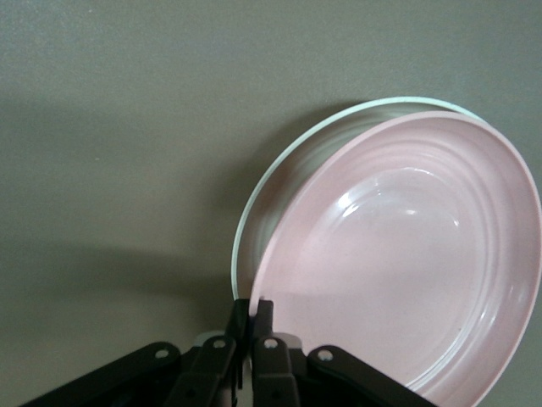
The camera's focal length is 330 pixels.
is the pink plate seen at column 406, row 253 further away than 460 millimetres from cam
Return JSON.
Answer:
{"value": false}
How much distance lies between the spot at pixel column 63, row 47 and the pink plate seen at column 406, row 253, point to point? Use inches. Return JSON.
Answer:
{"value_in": 8.3}
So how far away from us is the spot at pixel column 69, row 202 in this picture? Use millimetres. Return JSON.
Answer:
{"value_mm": 180}
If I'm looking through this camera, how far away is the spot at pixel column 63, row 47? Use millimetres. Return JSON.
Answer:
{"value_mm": 160}
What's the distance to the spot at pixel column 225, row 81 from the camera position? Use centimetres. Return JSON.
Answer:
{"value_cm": 17.8}
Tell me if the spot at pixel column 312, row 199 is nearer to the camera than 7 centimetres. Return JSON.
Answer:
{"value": false}
